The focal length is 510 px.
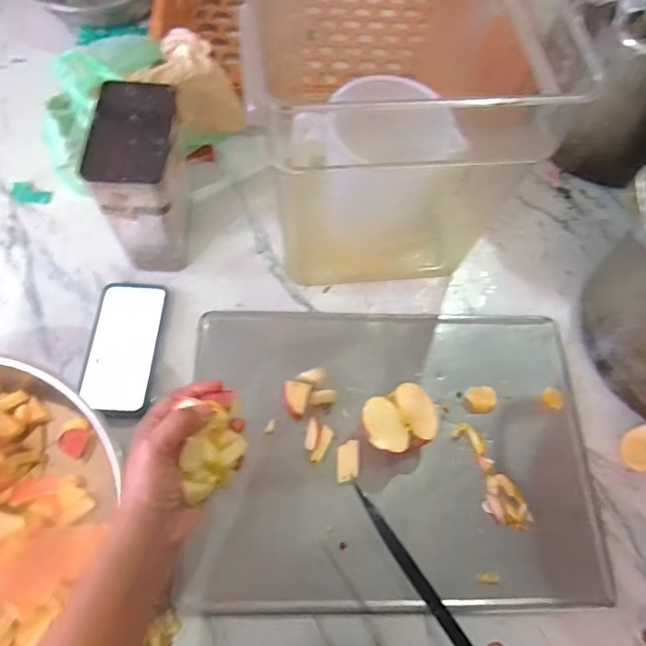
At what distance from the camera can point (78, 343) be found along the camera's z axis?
614 millimetres

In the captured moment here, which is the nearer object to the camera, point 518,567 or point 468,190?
point 518,567

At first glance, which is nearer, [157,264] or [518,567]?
[518,567]

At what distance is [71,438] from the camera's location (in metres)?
0.551

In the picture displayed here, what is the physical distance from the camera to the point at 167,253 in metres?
0.623

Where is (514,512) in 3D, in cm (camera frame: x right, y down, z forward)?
(20.8, 20.5, 55.2)

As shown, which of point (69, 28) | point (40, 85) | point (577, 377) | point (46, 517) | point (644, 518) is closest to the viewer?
point (46, 517)

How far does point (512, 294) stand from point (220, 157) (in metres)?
0.461

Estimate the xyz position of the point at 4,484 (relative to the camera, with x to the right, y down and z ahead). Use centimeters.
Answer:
(-31.8, 16.1, 50.6)

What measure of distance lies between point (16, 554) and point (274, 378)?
0.976ft

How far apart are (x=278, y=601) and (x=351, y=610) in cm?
7.4

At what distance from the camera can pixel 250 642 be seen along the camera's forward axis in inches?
19.56

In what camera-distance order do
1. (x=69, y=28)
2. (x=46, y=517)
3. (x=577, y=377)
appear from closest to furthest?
1. (x=46, y=517)
2. (x=577, y=377)
3. (x=69, y=28)

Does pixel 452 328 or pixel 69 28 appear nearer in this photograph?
pixel 452 328

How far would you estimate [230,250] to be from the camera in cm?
67.7

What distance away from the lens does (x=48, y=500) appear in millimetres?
513

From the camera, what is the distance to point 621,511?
56.2cm

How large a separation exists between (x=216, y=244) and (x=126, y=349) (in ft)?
0.591

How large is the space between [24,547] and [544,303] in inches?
25.79

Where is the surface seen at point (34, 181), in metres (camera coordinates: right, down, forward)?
(-0.415, -0.203, 0.729)

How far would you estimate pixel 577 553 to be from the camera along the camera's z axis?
539 millimetres

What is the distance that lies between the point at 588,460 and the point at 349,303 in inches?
13.33

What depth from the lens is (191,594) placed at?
0.509 meters
